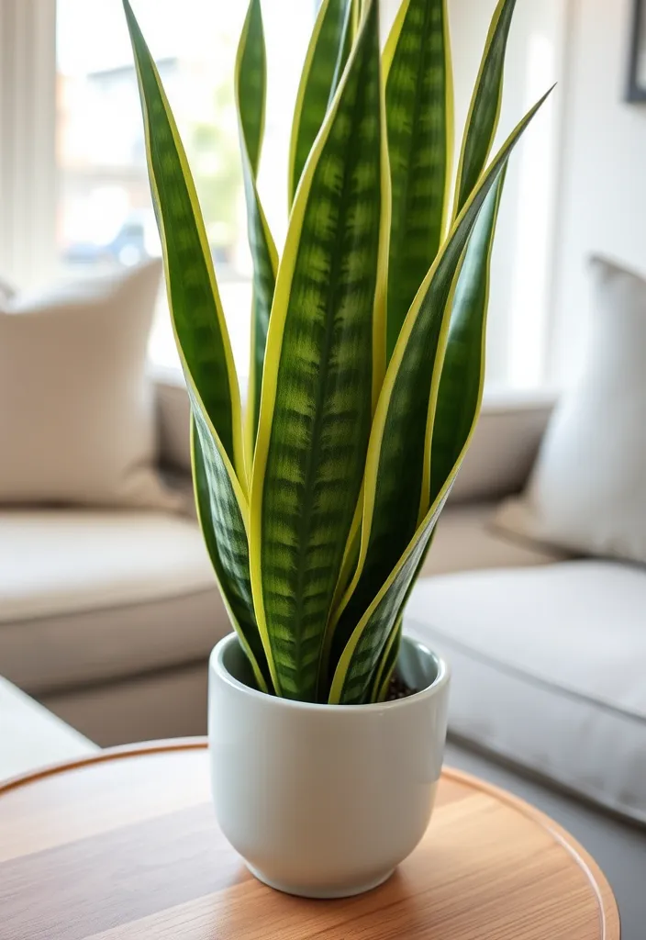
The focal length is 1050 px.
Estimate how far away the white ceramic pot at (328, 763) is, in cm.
64.6
